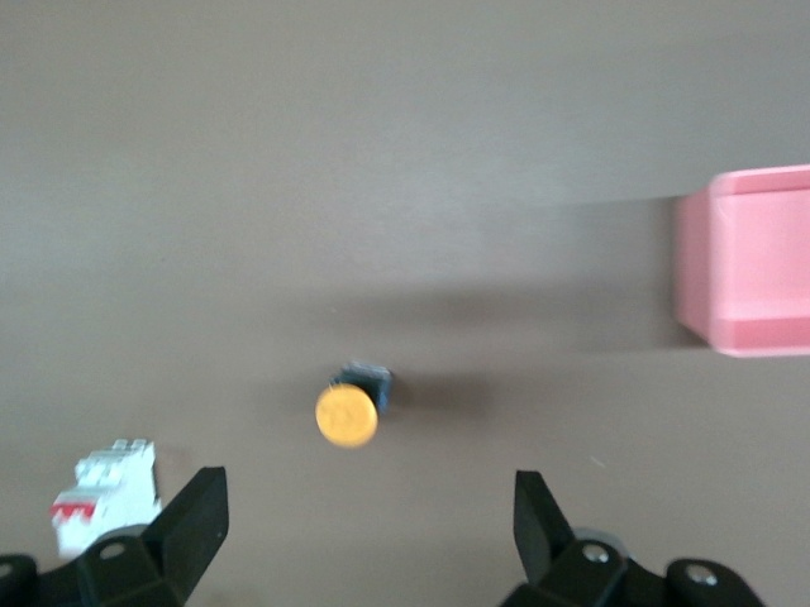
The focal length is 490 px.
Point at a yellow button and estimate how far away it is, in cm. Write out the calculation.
Pixel: (344, 411)
Edge pixels: (346, 385), (346, 447)
Apparent size = 447 - 385 = 62 px
True size ≈ 4.0 cm
Depth = focal length × true size / apparent size = 490 × 4.0 / 62 = 31.6 cm
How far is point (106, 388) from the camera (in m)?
0.414
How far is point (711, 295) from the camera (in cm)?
30.1
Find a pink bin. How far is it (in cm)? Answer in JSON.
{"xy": [743, 228], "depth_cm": 35.1}
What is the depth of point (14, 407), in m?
0.424
